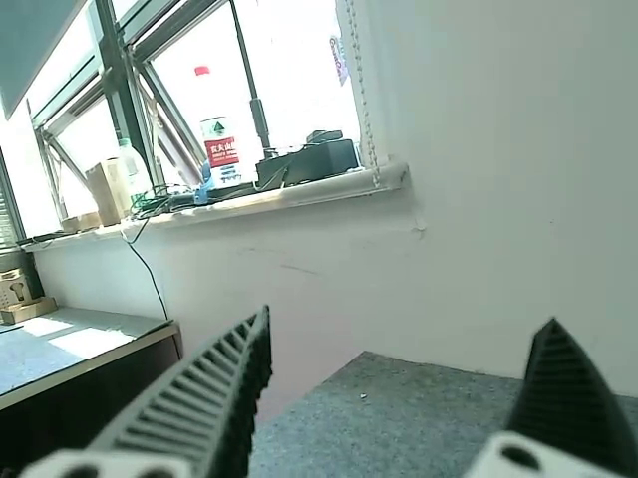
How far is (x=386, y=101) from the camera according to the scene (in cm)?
57.4

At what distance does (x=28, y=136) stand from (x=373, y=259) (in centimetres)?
172.0

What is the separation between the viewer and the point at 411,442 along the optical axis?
17.92 inches

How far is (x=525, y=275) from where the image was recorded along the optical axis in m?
0.50

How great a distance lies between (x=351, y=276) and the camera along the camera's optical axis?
0.68m

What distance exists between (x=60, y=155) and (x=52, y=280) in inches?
19.17

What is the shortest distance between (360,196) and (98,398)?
3.108 feet

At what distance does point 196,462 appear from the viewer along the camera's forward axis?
0.243ft

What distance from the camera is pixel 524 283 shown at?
0.50 metres

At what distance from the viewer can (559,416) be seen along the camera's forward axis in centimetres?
8.3

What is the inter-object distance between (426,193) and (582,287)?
199mm

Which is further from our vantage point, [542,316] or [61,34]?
[61,34]

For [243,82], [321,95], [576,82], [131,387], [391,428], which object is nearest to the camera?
[576,82]

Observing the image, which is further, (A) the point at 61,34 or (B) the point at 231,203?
(A) the point at 61,34

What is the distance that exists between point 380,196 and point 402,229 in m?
0.05

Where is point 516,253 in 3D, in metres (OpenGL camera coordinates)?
(0.223, -0.015, -0.503)

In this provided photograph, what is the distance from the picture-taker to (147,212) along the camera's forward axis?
42.79 inches

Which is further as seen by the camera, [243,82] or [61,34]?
[61,34]

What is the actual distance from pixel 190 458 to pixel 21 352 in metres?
1.37

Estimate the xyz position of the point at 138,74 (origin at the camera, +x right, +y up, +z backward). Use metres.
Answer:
(-0.467, 0.433, -1.180)

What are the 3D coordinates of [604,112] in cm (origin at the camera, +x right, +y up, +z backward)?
(26.7, 11.9, -41.9)

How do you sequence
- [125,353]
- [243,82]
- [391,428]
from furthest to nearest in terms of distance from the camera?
1. [125,353]
2. [243,82]
3. [391,428]

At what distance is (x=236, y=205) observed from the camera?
2.572 ft
